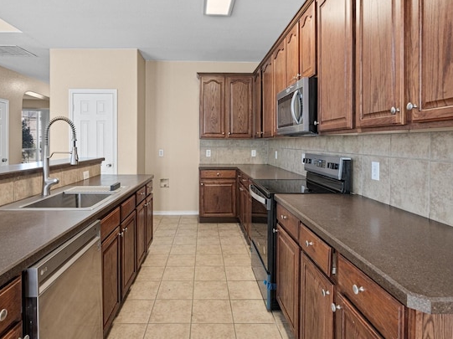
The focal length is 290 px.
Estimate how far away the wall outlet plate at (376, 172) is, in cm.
187.7
